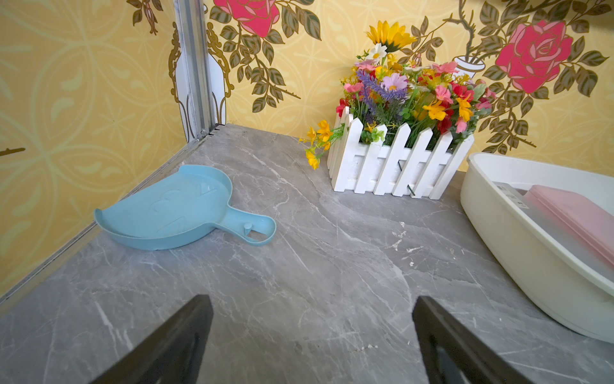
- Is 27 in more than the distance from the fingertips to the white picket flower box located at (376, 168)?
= Yes.
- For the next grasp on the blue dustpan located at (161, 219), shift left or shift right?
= left
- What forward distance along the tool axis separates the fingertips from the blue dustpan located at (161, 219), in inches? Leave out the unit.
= 6.1
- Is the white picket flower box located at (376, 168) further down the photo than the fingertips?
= No.
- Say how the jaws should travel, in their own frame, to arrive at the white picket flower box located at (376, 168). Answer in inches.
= right 4.3 / down 1.8 / forward 10.3
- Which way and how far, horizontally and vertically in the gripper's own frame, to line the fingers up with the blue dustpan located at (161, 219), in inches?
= left 7.1 / down 2.5
